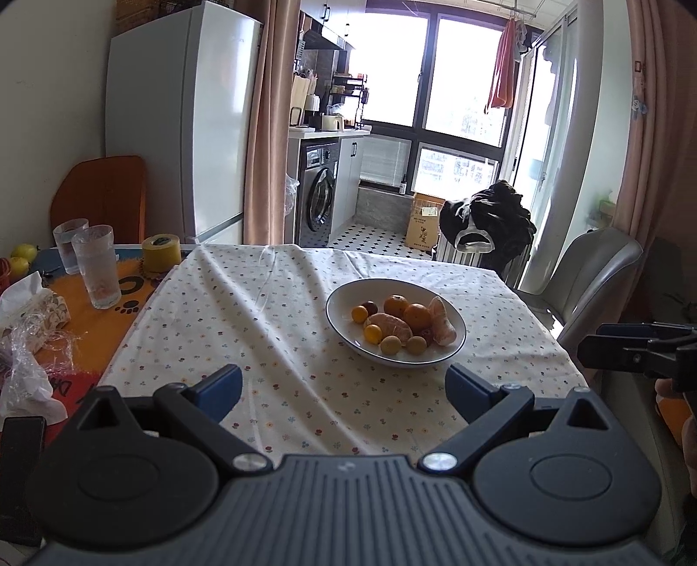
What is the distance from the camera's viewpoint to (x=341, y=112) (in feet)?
8.719

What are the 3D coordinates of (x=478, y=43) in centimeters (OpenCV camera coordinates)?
(116.0, -214.0, 202.3)

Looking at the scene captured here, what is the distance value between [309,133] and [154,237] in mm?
1344

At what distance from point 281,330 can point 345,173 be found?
225.9cm

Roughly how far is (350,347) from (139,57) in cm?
126.0

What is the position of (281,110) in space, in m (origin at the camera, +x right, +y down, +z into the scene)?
(-0.277, -0.781, 1.239)

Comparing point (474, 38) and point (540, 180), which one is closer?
point (540, 180)

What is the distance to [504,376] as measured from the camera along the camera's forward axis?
42.3 centimetres

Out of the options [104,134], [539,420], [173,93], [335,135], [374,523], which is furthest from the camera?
[335,135]

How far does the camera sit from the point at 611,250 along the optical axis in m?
0.946

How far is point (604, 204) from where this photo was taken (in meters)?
1.091

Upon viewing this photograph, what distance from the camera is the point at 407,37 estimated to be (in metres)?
2.250

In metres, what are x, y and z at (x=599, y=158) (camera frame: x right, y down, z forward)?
(1.126, -0.583, 1.013)

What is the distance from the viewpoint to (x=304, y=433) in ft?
1.041

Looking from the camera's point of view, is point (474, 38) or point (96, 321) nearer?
point (96, 321)

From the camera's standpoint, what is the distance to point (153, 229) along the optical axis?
106.8 cm

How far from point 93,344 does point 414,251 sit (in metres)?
2.522

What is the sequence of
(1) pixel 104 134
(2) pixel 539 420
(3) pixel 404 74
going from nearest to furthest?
(2) pixel 539 420, (1) pixel 104 134, (3) pixel 404 74

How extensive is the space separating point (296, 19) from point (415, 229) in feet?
6.376

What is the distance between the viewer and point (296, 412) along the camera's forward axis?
340 mm

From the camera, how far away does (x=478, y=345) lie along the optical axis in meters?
0.481

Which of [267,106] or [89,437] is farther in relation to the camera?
[267,106]

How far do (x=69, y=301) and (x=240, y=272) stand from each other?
1.140 feet
